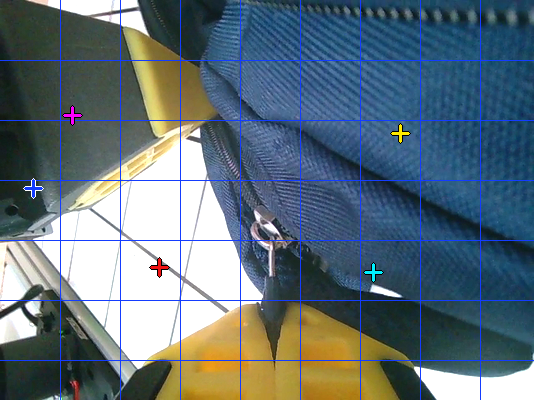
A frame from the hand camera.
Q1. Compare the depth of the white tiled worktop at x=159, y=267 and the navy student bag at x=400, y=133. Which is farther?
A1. the white tiled worktop

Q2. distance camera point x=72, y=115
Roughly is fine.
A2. 9 cm

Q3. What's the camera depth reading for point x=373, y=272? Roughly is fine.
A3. 7 cm

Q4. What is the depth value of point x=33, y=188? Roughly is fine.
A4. 9 cm

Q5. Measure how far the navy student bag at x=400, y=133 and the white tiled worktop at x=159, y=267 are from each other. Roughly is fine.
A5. 24 cm

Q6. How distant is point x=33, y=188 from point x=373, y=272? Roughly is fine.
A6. 9 cm

